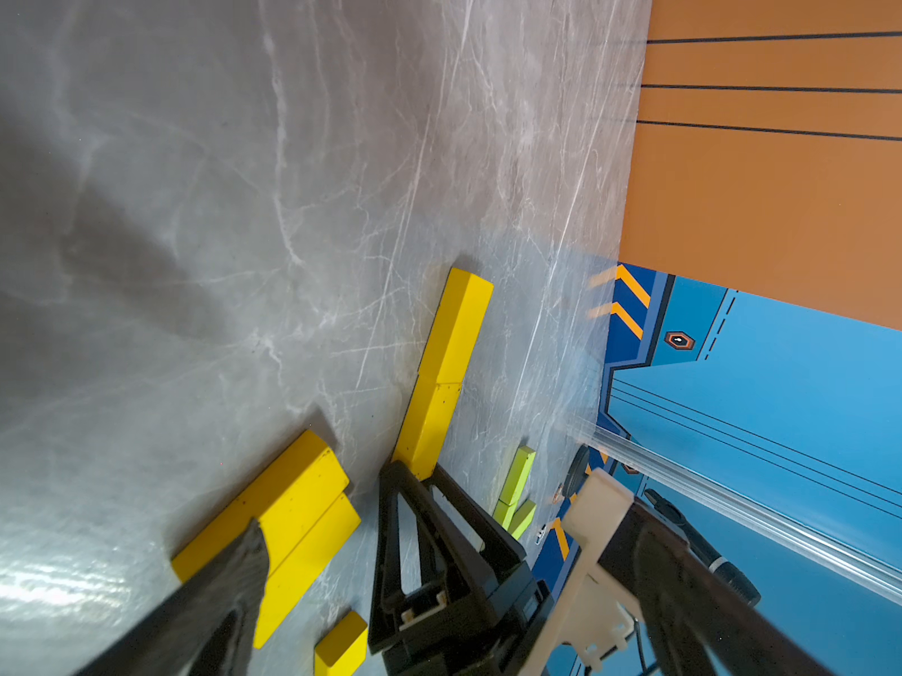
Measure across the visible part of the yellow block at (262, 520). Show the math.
Actual size ≈ 3.1 cm
Edge pixels: (238, 496), (291, 550)
Size in pixels = √((291 − 238)² + (550 − 496)²) = 76 px
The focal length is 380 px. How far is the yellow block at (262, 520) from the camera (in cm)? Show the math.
Depth = focal length × actual size ÷ size in pixels = 380 × 3.1 ÷ 76 = 15.5 cm
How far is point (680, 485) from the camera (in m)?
0.900
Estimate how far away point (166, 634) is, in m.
0.061
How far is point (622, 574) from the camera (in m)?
0.163
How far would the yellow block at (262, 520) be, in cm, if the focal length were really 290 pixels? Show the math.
Depth = focal length × actual size ÷ size in pixels = 290 × 3.1 ÷ 76 = 11.8 cm
